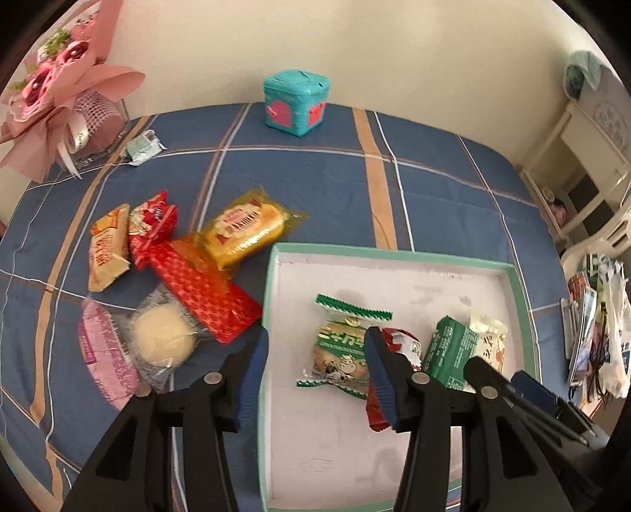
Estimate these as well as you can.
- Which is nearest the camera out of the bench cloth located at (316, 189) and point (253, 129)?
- the bench cloth located at (316, 189)
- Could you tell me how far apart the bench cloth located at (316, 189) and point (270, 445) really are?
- approx. 26.4 cm
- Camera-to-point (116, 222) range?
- approx. 19.8 cm
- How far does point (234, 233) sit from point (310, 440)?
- approx. 18.0 cm
